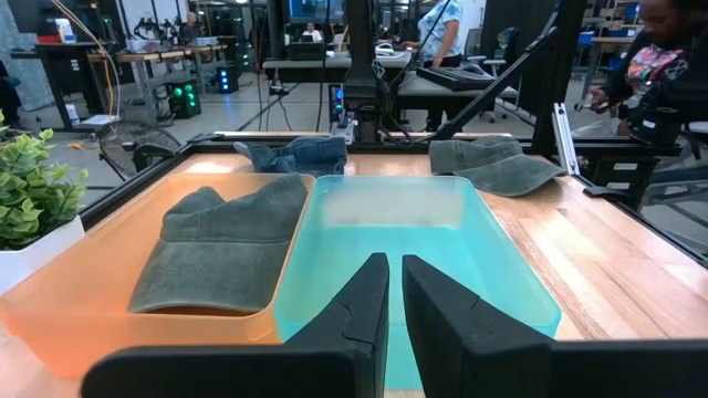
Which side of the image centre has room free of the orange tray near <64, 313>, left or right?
right
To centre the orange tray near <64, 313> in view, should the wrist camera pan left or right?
left
